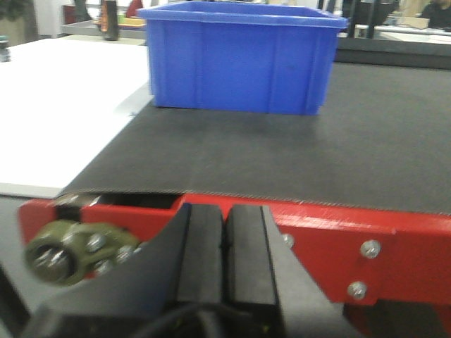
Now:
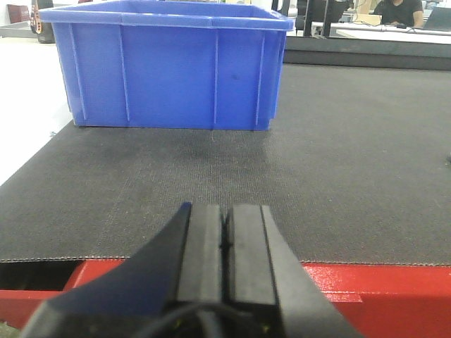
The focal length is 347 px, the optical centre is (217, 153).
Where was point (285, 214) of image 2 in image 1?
[334, 175]
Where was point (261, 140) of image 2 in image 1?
[310, 122]
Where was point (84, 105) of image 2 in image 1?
[164, 89]
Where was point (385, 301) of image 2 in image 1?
[414, 234]
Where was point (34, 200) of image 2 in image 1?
[137, 155]
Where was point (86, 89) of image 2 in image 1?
[165, 75]
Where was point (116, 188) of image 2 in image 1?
[196, 150]
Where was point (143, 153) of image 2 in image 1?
[212, 128]
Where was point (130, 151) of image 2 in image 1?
[201, 126]
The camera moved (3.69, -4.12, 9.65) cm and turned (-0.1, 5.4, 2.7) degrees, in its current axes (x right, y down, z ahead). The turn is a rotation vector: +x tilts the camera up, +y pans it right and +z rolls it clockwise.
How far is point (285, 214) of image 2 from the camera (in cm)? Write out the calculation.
Match in image 1: (334, 175)
Lens distortion: small
With the camera's turn undone = (334, 175) rotated by (0.1, -5.4, -2.7) degrees = (299, 169)
Shift in y = 169 − 214 = -45 px
Pixels from centre = 169 − 153 = 16 px
Depth = (focal length × move down − pixels from centre × move ahead) / shift = (347 × (-4.12) − 16 × 9.65) / (-45) = (-1429.64 − 154.4) / (-45) = -1584.04 / (-45) = 35.2 cm
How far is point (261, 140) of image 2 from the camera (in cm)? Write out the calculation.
Match in image 1: (310, 122)
Lens distortion: small
With the camera's turn undone = (310, 122) rotated by (0.1, -5.4, -2.7) degrees = (274, 119)
Shift in y = 119 − 140 = -21 px
Pixels from centre = 119 − 153 = -34 px
Depth = (focal length × move down − pixels from centre × move ahead) / shift = (347 × (-4.12) − (-34) × 9.65) / (-21) = (-1429.64 − (-328.1)) / (-21) = -1101.54 / (-21) = 52.5 cm
